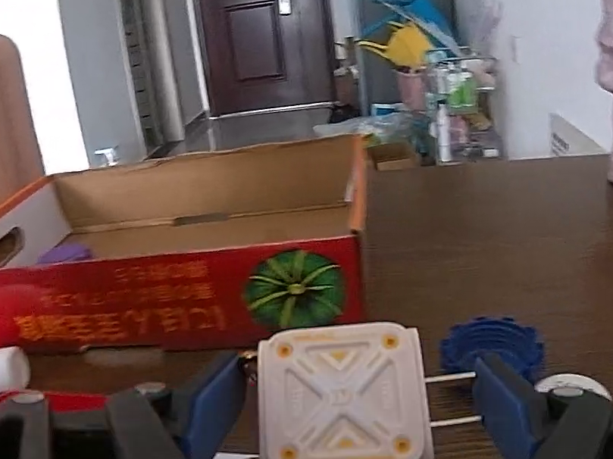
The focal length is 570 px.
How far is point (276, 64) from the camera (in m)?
4.619
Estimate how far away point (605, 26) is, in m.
0.471
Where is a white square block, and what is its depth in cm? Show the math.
Position in the image: (340, 404)
Edges: (258, 408), (427, 400)
Size in the image = sqrt((427 - 258)^2 + (408 - 400)^2) = 169 px
Physical size ≈ 3.8 cm
Distance = focal length * physical size / size in the image = 570 * 3.8 / 169 = 12.8 cm
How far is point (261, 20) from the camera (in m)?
4.468
